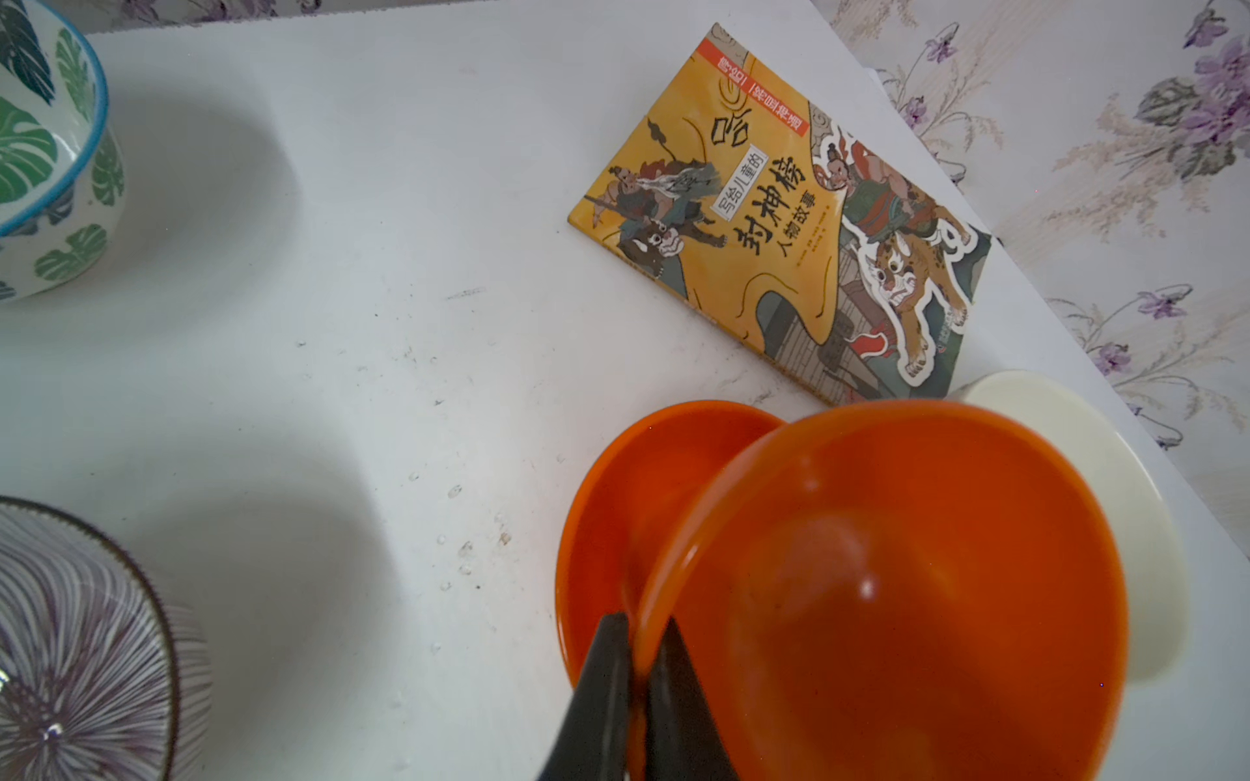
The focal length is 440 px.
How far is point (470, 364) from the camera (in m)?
0.199
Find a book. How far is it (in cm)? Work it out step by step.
Pixel: (752, 207)
Edge pixels: (641, 121), (954, 360)
Span in the image = sqrt((954 - 641)^2 + (360 - 121)^2) = 394 px
True span: about 22.8 cm
Distance from the camera = focal length * true span / span in the image = 440 * 22.8 / 394 = 25.5 cm
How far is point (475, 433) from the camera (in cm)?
19.0
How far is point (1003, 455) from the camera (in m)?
0.097
